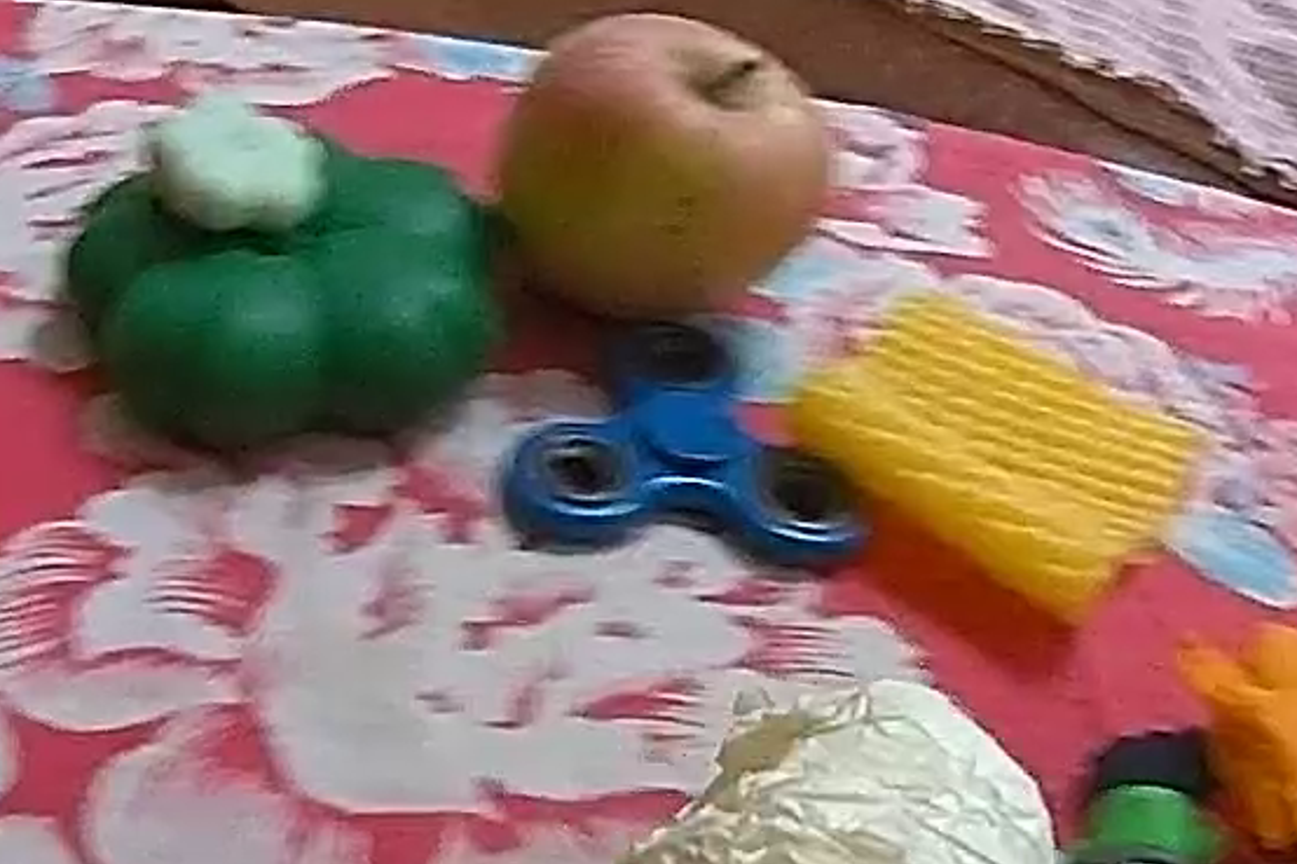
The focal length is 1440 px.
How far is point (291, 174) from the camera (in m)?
0.263
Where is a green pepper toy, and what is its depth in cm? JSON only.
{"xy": [275, 289], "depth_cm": 25.3}
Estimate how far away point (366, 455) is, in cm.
26.7
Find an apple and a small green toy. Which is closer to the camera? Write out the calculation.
Apple: at (661, 155), depth ≈ 28.0 cm
Small green toy: at (1143, 837), depth ≈ 23.6 cm
Compare the depths: 23.6 < 28.0
Closer: small green toy
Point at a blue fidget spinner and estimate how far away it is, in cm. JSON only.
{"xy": [675, 464], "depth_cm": 28.0}
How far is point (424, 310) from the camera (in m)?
0.268
